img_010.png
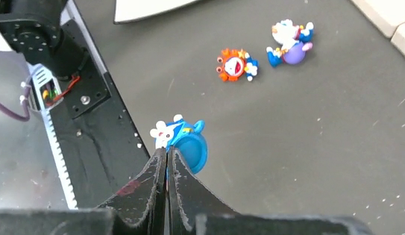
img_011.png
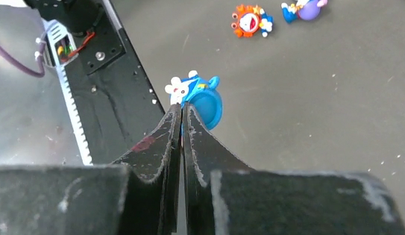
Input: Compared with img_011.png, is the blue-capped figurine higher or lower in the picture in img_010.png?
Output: Lower
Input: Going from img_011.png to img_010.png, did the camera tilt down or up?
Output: Up
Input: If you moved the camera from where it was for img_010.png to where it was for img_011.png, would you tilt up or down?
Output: Down
